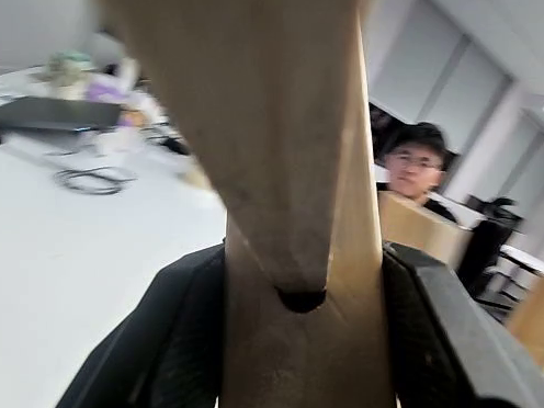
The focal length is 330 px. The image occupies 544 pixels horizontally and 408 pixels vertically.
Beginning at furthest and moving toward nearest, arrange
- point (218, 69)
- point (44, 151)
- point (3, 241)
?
1. point (44, 151)
2. point (3, 241)
3. point (218, 69)

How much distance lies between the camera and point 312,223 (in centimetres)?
6.0

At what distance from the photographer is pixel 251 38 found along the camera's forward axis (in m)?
0.04

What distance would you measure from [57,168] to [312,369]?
0.67 meters

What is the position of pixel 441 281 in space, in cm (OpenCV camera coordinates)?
(3.5, 1.6, 6.5)

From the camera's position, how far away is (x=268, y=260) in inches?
2.61

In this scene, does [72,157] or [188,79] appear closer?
[188,79]

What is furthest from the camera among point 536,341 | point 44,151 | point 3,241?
point 44,151

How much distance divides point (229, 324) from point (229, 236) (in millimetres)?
21

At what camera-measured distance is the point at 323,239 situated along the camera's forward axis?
0.06 meters

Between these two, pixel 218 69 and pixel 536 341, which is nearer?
pixel 218 69

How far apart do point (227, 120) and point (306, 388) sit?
6.1 centimetres

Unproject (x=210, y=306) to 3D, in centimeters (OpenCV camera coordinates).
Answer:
(-1.4, 2.3, 7.4)

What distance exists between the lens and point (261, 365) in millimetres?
74

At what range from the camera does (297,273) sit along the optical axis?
0.07m

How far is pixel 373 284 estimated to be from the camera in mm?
76

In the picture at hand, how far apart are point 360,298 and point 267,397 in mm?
31

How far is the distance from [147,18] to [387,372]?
0.08m

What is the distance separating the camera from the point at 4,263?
35.0 centimetres

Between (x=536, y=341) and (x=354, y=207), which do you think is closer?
(x=354, y=207)

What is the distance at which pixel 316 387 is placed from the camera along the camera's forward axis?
0.07 m

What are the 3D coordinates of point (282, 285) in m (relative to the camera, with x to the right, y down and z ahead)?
(0.002, 0.018, 0.073)
